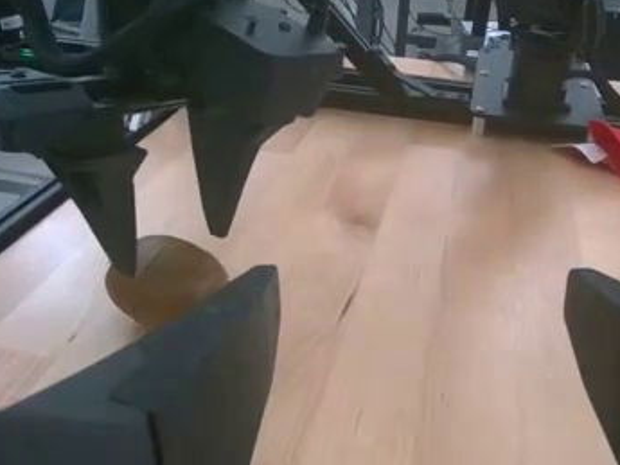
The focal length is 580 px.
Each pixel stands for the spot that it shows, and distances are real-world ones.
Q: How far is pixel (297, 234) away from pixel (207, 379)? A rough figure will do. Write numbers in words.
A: Thirty-four centimetres.
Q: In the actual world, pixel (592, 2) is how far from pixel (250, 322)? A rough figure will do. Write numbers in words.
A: Fifty-two centimetres.
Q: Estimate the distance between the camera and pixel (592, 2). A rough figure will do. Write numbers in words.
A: Forty-eight centimetres.
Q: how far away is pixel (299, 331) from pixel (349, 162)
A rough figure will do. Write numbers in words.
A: Twenty-one centimetres.
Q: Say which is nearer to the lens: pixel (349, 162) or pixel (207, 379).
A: Pixel (207, 379).
